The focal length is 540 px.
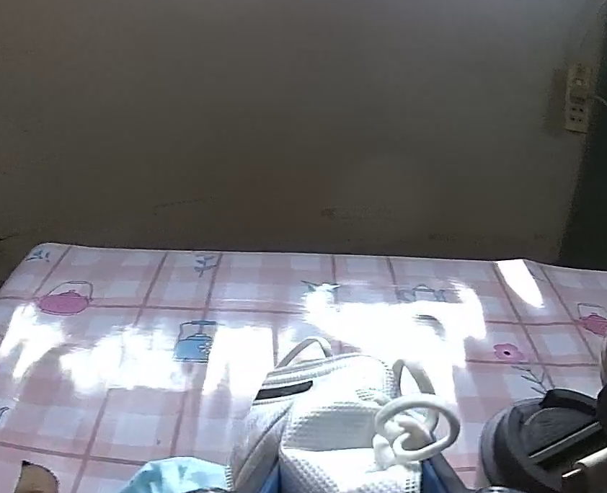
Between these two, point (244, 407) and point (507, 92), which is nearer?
point (244, 407)

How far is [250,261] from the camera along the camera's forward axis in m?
0.594

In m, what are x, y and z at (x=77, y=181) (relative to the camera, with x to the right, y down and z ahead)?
(-0.496, -0.157, 1.109)

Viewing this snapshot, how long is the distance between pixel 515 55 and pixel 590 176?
1.135 ft

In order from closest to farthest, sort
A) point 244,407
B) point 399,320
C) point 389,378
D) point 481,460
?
1. point 389,378
2. point 481,460
3. point 244,407
4. point 399,320

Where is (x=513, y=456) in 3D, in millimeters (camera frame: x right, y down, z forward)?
(91, 90, 208)

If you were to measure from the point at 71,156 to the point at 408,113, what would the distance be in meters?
0.725

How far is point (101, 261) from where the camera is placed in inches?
23.07

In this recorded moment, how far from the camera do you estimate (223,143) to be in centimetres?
111.5

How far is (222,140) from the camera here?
1113mm

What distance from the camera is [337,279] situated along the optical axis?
56.9cm

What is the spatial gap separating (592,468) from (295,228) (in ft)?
3.533

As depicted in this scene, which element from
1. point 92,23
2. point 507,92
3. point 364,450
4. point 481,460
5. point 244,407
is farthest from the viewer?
point 507,92

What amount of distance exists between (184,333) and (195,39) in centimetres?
74.3

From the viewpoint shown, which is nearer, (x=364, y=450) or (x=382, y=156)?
(x=364, y=450)

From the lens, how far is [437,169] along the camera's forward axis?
1181mm

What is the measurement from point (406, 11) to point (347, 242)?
54.1 cm

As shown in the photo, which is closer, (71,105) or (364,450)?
(364,450)

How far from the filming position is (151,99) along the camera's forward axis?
105.6 cm

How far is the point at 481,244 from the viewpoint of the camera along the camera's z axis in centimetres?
127.4

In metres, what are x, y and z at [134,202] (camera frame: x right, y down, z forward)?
(-0.372, -0.107, 1.148)

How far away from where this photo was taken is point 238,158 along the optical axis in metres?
1.131

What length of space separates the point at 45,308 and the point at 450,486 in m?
0.493
